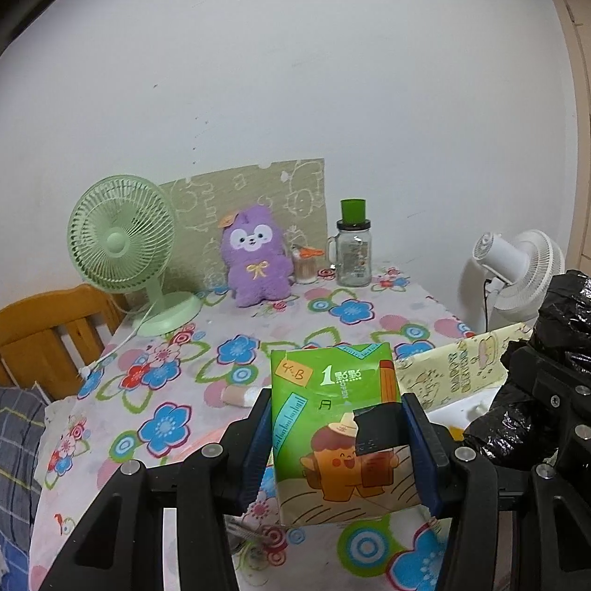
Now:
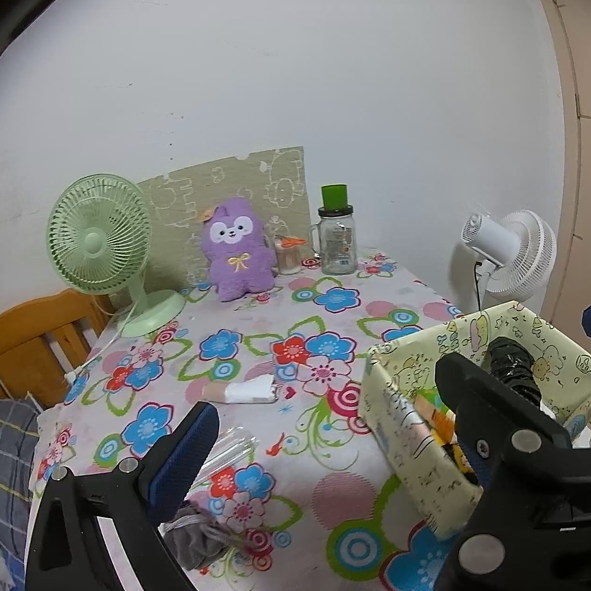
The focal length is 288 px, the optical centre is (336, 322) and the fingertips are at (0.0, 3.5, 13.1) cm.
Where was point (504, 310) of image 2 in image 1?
[511, 331]
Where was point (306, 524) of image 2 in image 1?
[319, 522]
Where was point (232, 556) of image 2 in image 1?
[248, 551]
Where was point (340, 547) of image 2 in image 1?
[350, 545]
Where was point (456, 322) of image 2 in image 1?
[467, 342]
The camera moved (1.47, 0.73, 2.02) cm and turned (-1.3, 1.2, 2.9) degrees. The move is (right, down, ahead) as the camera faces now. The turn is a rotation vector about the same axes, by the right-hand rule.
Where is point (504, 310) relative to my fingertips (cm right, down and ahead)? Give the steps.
Same point in image 1: (511, 331)
Lens distortion: too large to triangulate
Depth ≈ 28.3 cm
Right of the camera ≈ 18.8 cm
Down from the camera ≈ -1.4 cm
Offset = (right, down, depth) - fingertips = (18.8, -1.4, 28.3) - (0.0, 3.5, 13.1) = (18.8, -4.9, 15.2) cm
Between the fingers? no
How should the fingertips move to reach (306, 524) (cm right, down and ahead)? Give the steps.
Same point in image 1: (319, 522)
Lens distortion: too large to triangulate
Depth ≈ 20.2 cm
Right of the camera ≈ -2.6 cm
Down from the camera ≈ 17.2 cm
Offset = (right, down, depth) - fingertips = (-2.6, 17.2, 20.2) - (0.0, 3.5, 13.1) = (-2.6, 13.7, 7.1) cm
Between the fingers? no
